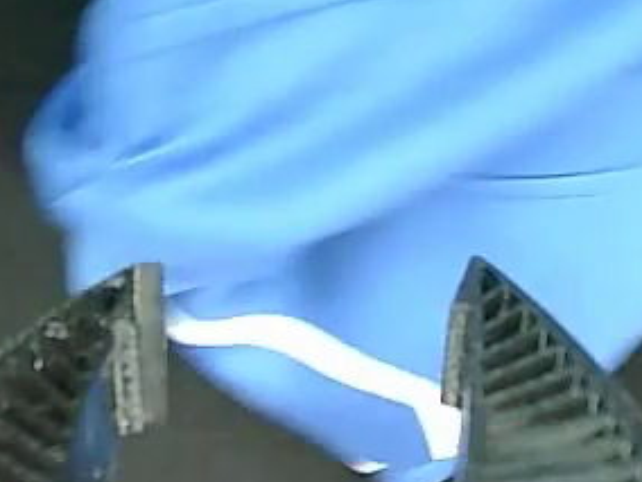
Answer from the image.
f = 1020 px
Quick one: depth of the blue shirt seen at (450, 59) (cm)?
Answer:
23.1 cm
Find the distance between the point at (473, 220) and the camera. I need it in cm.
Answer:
25.1 cm
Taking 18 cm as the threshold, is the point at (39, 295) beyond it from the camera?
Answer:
yes
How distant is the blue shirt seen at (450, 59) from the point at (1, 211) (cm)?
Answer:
11.4 cm
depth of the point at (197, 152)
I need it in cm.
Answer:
23.0 cm
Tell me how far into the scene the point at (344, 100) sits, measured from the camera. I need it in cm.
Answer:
23.0 cm
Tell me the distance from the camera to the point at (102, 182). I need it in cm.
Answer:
23.1 cm
